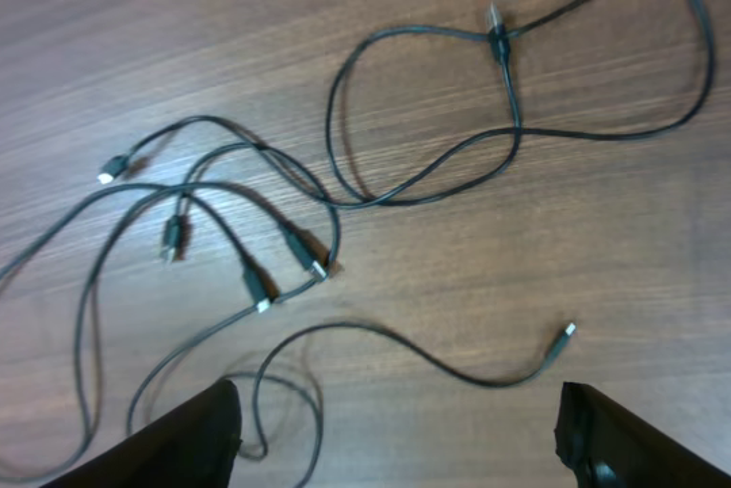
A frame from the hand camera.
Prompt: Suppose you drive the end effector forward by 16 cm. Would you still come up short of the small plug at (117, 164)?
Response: yep

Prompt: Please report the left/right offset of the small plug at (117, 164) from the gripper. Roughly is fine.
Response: 8 in left, approximately.

